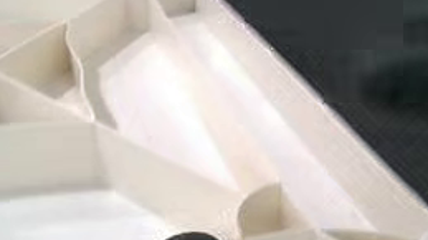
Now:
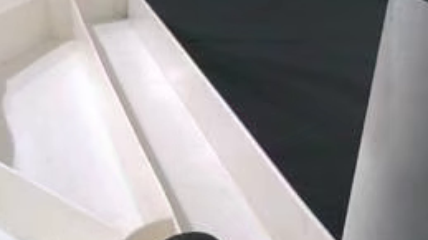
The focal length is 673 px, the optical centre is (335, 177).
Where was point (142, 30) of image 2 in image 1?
[211, 23]
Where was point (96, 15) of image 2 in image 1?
[170, 9]
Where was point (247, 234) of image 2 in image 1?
[335, 202]
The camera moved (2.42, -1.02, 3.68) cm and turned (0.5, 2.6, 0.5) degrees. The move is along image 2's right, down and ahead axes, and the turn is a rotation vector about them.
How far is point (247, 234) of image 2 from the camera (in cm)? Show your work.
In image 1: (335, 202)
Lens distortion: small
Without the rotation = (335, 202) rotated by (-0.5, -2.6, -0.5) degrees = (305, 208)
Parallax in x = 305 - 247 = 58 px
Pixels from centre = 305 - 335 = -30 px
Depth = (focal length * move right - pixels from centre * move ahead) / parallax = (673 * 2.42 - (-30) * 3.68) / 58 = (1628.66 - (-110.4)) / 58 = 1739.06 / 58 = 30.0 cm
